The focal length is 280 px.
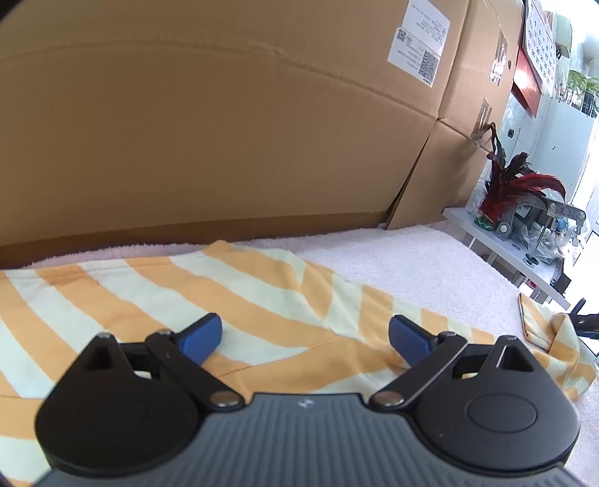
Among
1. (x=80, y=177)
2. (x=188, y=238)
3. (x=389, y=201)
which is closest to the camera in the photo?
(x=80, y=177)

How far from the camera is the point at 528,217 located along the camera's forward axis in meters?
0.40

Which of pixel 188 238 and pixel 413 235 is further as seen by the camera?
pixel 413 235

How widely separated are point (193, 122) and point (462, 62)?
1.011 ft

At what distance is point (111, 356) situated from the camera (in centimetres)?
7.0

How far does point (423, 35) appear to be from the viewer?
192mm

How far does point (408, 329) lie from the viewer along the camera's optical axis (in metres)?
0.12

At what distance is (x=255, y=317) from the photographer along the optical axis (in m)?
0.17

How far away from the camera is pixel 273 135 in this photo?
0.20 meters

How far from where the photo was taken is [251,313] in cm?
16.7

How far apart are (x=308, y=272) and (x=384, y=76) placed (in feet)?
0.60

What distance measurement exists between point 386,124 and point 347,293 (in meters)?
0.17

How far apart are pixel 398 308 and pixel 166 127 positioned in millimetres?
212

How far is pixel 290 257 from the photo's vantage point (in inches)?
8.60

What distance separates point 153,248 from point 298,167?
137 millimetres

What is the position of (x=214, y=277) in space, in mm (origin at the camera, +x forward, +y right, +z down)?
(181, -63, 17)

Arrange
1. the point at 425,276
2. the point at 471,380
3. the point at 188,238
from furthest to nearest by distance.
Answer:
the point at 425,276, the point at 188,238, the point at 471,380

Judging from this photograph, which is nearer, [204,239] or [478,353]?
[478,353]

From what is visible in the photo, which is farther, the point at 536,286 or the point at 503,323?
the point at 536,286

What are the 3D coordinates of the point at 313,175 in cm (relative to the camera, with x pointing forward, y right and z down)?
(24.6, 0.5, -6.9)

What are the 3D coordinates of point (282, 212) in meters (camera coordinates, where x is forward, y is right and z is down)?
(0.258, -0.024, -0.036)

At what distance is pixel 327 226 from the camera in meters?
0.30

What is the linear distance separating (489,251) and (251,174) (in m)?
0.43
